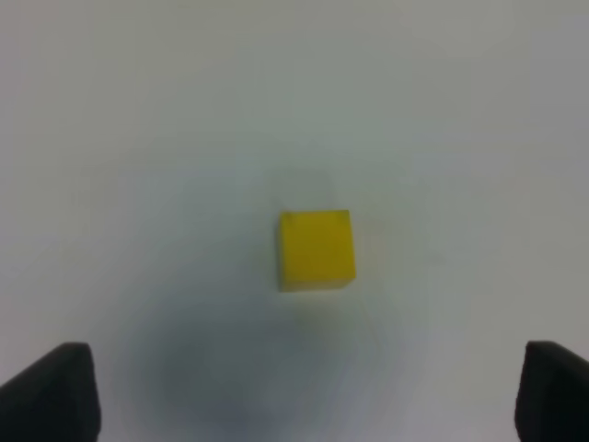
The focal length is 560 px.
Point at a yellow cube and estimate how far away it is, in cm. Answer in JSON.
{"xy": [316, 238], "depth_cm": 30.9}
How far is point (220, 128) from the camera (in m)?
0.367
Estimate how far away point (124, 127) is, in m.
0.362
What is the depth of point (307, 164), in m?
0.366
